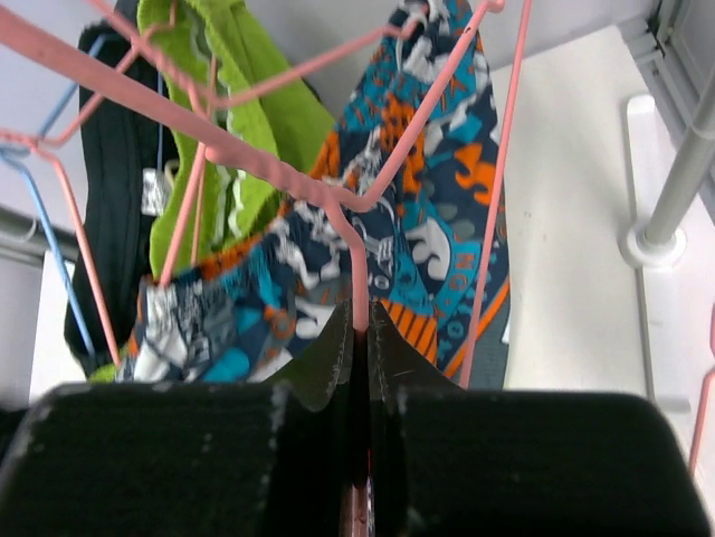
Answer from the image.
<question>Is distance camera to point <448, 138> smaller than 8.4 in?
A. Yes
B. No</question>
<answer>B</answer>
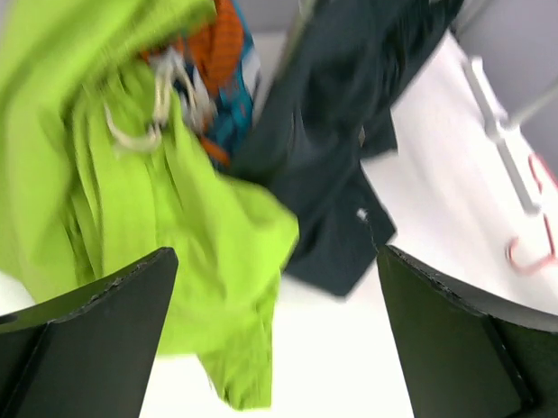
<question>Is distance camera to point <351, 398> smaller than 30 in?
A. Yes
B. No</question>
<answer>A</answer>
